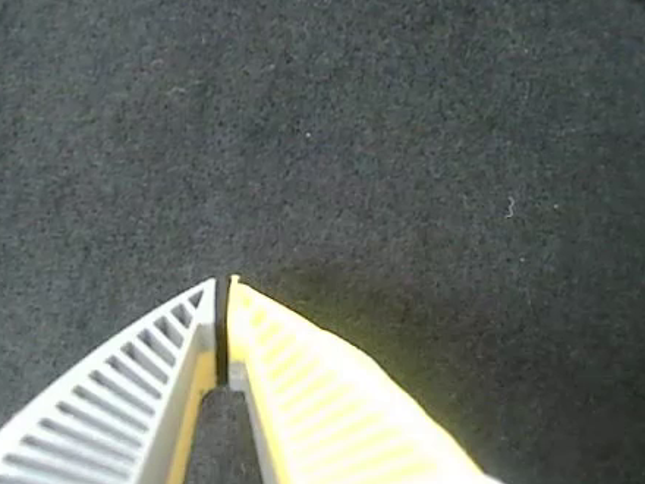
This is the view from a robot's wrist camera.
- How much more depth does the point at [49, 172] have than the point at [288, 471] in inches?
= 2.4
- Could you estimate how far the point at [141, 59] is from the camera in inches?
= 6.0
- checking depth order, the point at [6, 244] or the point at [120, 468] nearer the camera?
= point at [120, 468]
